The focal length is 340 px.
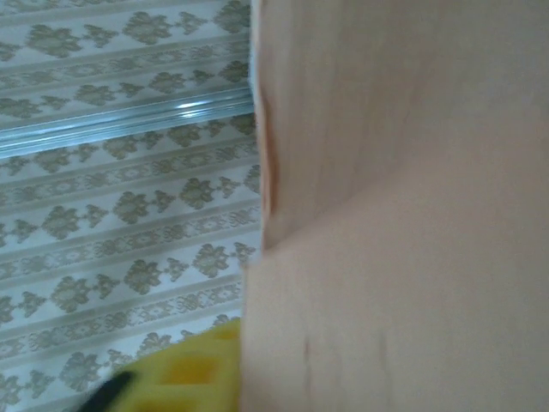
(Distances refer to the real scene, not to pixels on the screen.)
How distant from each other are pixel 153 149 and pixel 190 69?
0.189m

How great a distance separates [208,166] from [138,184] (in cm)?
14.6

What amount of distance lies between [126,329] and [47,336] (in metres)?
0.141

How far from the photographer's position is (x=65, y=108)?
63.5 cm

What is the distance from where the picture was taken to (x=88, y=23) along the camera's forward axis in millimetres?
469

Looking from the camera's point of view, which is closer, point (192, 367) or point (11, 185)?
point (192, 367)

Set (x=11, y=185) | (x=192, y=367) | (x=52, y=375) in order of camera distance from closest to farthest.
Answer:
(x=192, y=367)
(x=52, y=375)
(x=11, y=185)

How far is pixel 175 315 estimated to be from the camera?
64.2cm

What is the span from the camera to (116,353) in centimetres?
61.7

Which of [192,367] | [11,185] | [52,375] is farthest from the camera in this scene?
[11,185]

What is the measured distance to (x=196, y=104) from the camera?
708 millimetres

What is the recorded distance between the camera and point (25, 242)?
2.107ft

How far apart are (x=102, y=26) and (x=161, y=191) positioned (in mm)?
314

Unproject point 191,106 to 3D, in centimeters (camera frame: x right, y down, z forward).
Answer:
(-18.1, -21.0, 71.0)

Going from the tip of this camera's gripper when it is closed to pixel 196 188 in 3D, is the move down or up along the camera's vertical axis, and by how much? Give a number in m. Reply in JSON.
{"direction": "up", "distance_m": 0.072}

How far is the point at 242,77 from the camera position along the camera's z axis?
68.6 centimetres

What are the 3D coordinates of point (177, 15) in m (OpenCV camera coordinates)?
(-0.147, -0.284, 0.494)

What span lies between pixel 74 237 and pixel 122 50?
36.7cm

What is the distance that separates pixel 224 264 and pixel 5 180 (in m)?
0.469

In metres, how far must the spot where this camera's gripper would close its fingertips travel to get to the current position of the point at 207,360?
0.027

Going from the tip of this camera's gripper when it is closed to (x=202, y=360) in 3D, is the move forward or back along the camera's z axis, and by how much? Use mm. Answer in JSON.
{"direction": "back", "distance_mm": 22}

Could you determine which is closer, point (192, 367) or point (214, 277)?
point (192, 367)

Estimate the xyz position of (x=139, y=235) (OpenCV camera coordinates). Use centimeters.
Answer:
(-27.5, 6.0, 66.8)

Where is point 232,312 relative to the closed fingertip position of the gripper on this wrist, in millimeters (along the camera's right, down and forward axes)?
(-89, 172, 560)

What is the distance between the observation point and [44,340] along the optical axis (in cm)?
60.9

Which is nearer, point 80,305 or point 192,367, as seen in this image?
point 192,367

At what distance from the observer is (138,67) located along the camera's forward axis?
580mm
